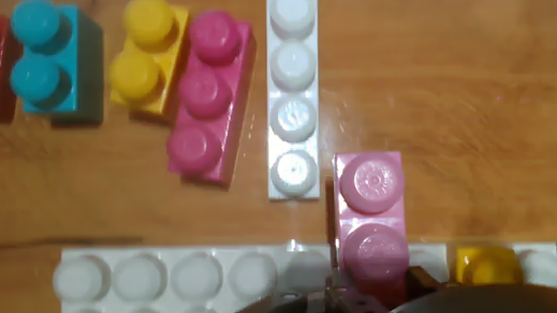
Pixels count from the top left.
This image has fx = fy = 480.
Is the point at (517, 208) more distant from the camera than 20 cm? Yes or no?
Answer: Yes
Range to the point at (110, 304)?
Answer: 23.4 cm from the camera.
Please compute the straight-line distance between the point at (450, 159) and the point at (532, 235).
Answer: ~5.7 cm
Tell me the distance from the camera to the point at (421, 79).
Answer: Around 26.2 cm.
